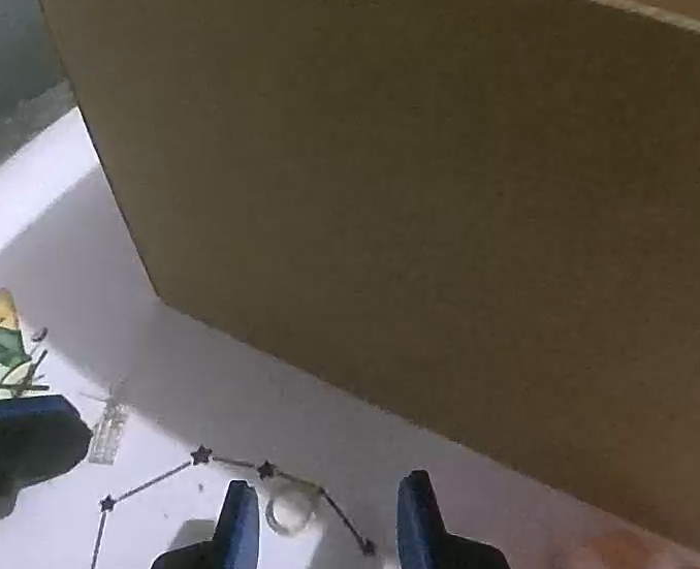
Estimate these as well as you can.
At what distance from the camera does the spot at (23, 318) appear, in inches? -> 7.3in.
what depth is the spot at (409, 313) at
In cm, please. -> 11.9cm.
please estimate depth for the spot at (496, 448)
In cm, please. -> 13.6cm.
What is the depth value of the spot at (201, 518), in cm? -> 13.7cm.
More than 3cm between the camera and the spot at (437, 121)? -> Yes.
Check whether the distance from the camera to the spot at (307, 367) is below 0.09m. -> No.
